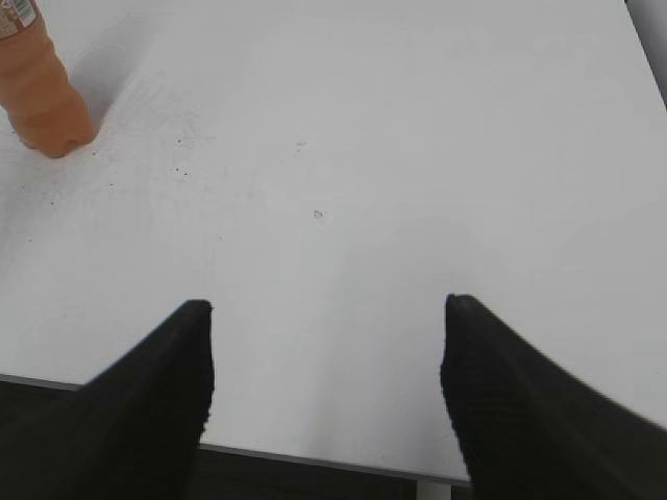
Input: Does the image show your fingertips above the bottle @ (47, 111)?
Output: No.
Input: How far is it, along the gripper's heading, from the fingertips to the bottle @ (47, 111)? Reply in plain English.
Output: Projected onto the approach axis, the distance from the fingertips to the bottle @ (47, 111) comes to 331 millimetres.
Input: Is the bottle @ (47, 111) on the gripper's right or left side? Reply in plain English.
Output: Relative to the gripper, the bottle @ (47, 111) is on the left.
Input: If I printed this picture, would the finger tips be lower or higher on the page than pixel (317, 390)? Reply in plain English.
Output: In the picture, the finger tips appear higher than pixel (317, 390).
